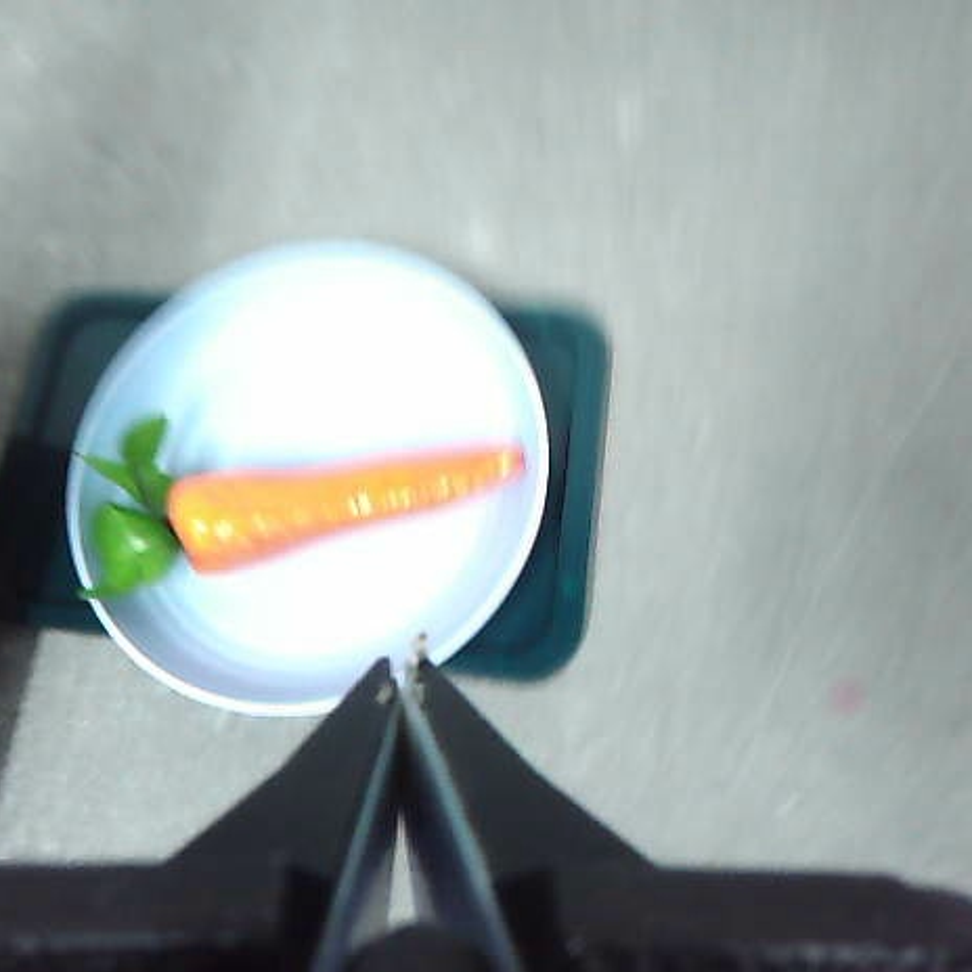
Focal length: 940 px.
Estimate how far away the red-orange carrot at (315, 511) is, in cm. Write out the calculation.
Actual span ≈ 10.7 cm
Edge pixels: (173, 526), (459, 497)
Apparent span = √((459 - 173)² + (526 - 497)²) = 287 px
Distance = focal length · actual span / apparent span = 940 · 10.7 / 287 = 35.0 cm
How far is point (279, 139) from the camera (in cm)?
46.1
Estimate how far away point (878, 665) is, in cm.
33.2
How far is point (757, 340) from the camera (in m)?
0.380
